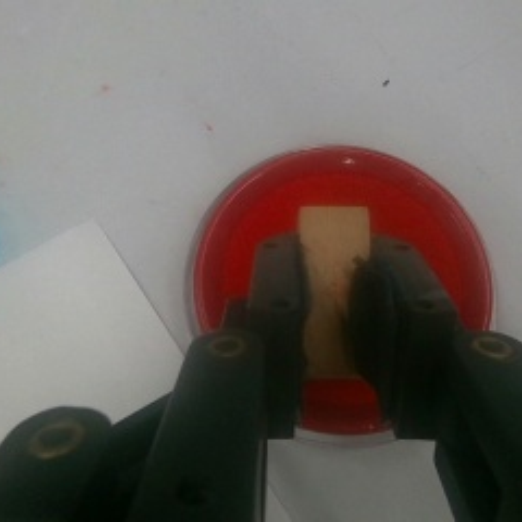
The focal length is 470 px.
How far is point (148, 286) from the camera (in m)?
0.13
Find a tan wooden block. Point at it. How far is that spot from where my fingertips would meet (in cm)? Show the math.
Where the fingertips would meet: pixel (330, 288), depth ≈ 11.2 cm
Tan wooden block: pixel (333, 231), depth ≈ 9.7 cm
Forward = object depth - fingertip depth = 9.7 - 11.2 = -1.5 cm
Right of the fingertips ≈ 0.0 cm
Down from the fingertips ≈ -1.2 cm
Total distance = sqrt(forward^2 + right^2 + down^2) = sqrt((-1.5)^2 + 0.0^2 + (-1.2)^2) = 1.9 cm
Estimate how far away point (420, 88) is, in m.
0.16
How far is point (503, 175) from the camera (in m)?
0.15
